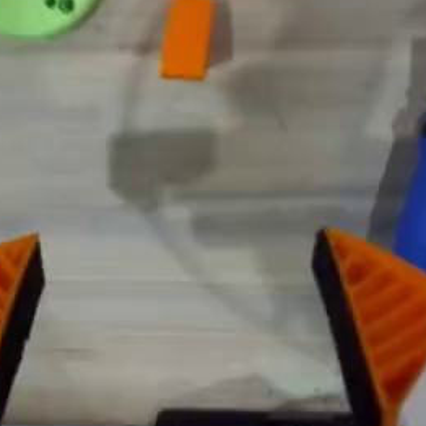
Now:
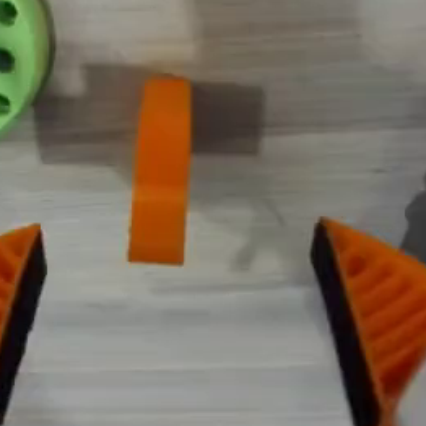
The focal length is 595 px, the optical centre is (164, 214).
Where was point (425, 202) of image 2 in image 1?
[407, 116]
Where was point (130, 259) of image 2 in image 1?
[165, 73]
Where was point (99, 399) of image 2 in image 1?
[120, 313]
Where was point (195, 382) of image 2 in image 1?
[208, 298]
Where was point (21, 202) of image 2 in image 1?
[72, 105]
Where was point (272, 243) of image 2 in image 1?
[279, 152]
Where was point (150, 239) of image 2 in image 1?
[181, 60]
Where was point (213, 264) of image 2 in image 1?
[228, 171]
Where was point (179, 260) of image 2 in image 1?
[203, 76]
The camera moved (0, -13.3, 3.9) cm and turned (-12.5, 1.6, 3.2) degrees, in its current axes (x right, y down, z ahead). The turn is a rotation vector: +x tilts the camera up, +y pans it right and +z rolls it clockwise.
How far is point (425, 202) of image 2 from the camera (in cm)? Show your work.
Same point in image 1: (407, 116)
Lens distortion: small
Without the rotation = (407, 116) rotated by (12.5, -1.6, -3.2) degrees = (393, -37)
Parallax in y = -37 - 202 = -239 px
Pixels from centre = -37 - 214 = -251 px
Depth = (focal length × move down - pixels from centre × move ahead) / parallax = (595 × (-13.3) - (-251) × 3.9) / (-239) = (-7913.5 - (-978.9)) / (-239) = -6934.6 / (-239) = 29.0 cm
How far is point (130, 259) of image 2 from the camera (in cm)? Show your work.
Same point in image 1: (165, 73)
Lens distortion: small
Without the rotation = (165, 73) rotated by (12.5, -1.6, -3.2) degrees = (135, -73)
Parallax in y = -73 - 259 = -332 px
Pixels from centre = -73 - 214 = -287 px
Depth = (focal length × move down - pixels from centre × move ahead) / parallax = (595 × (-13.3) - (-287) × 3.9) / (-332) = (-7913.5 - (-1119.3)) / (-332) = -6794.2 / (-332) = 20.5 cm
